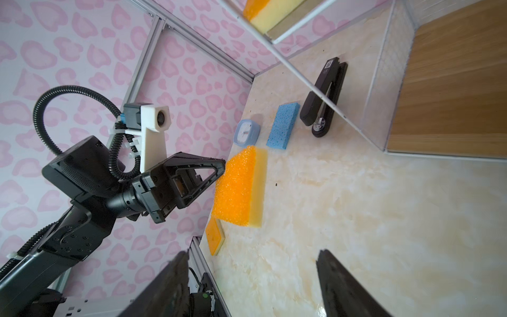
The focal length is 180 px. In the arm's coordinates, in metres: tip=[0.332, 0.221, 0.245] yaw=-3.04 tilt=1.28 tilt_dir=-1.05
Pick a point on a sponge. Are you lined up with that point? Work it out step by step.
Sponge: at (238, 203)
Going straight down, the gripper lands at: (410, 273)
Error right in the picture ≈ -0.053 m
Error up in the picture ≈ 0.052 m
Picture right, in the arm's axes = (cos(yaw), sin(yaw)) = (cos(-3.04), sin(-3.04)) = (-0.995, -0.101)
Picture up, in the arm's axes = (-sin(yaw), cos(yaw)) = (0.101, -0.995)
Move = error right × picture right + error up × picture up = -0.053 × (-0.995, -0.101) + 0.052 × (0.101, -0.995) = (0.058, -0.046) m
Goal = tip + move = (0.332, 0.221) + (0.058, -0.046) = (0.390, 0.175) m
Length of the move = √(0.058² + (-0.046)²) = 0.074 m
Lined up (within 0.02 m)? 0.074 ≥ 0.02, so no
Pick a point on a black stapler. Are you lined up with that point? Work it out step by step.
Black stapler: at (315, 113)
Going straight down, the gripper lands at: (410, 273)
Error right in the picture ≈ -0.035 m
Error up in the picture ≈ 0.257 m
Picture right, in the arm's axes = (cos(yaw), sin(yaw)) = (cos(-3.04), sin(-3.04)) = (-0.995, -0.101)
Picture up, in the arm's axes = (-sin(yaw), cos(yaw)) = (0.101, -0.995)
Move = error right × picture right + error up × picture up = -0.035 × (-0.995, -0.101) + 0.257 × (0.101, -0.995) = (0.061, -0.252) m
Goal = tip + move = (0.332, 0.221) + (0.061, -0.252) = (0.393, -0.031) m
Length of the move = √(0.061² + (-0.252)²) = 0.259 m
Lined up (within 0.02 m)? 0.259 ≥ 0.02, so no
